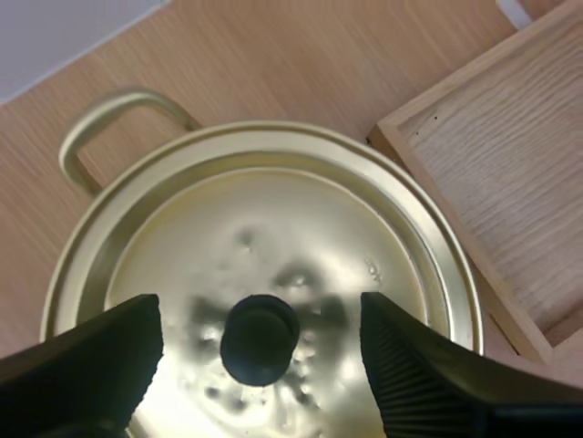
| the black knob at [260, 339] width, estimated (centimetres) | 2.3 |
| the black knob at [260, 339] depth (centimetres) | 11.2 |
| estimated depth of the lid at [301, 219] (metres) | 0.147 |
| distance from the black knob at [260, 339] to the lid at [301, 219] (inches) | 2.1 |
